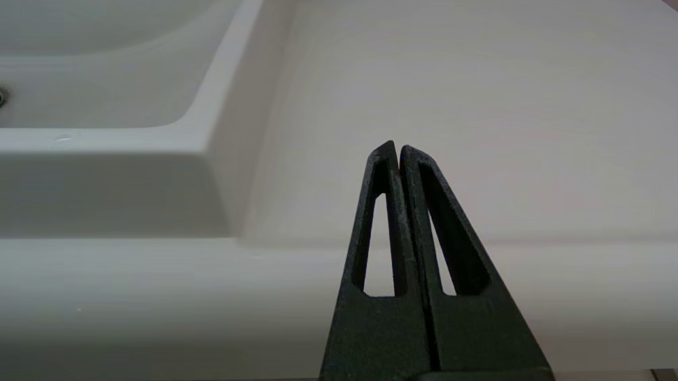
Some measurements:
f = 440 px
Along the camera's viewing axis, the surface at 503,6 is 43.1 cm out.
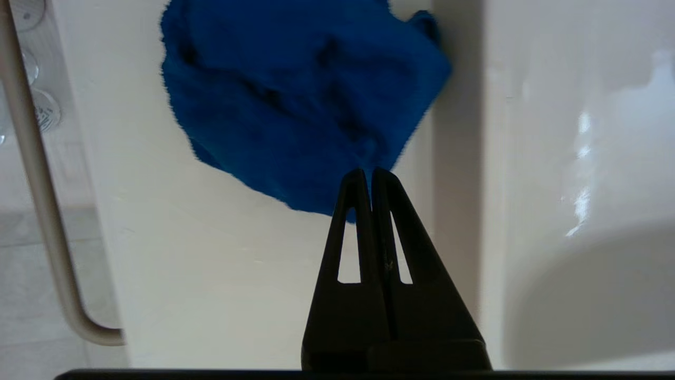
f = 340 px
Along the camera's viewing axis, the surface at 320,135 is 15.9 cm out.
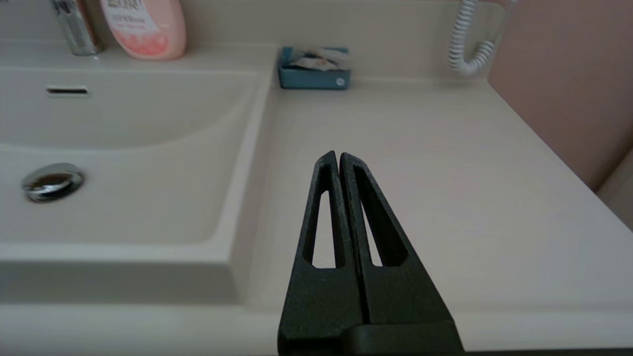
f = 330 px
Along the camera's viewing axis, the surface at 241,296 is 28.4 cm out.
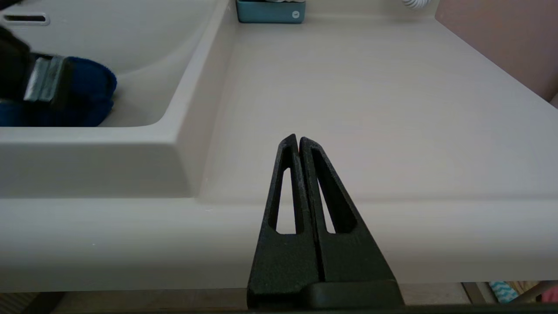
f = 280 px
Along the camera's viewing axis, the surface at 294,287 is 6.6 cm out.
